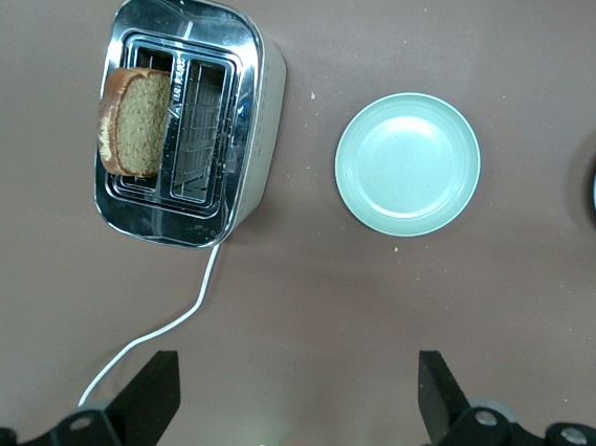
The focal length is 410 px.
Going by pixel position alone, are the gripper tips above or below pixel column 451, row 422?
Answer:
above
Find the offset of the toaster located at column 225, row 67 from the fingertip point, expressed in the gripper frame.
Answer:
left: 86 mm, up: 173 mm, forward: 237 mm
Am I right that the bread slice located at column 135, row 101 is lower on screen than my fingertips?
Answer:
no
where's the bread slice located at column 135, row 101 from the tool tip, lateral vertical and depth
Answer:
left: 166 mm, up: 140 mm, forward: 220 mm
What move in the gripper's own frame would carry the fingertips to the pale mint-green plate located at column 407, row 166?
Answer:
right: 125 mm, up: 80 mm, forward: 418 mm
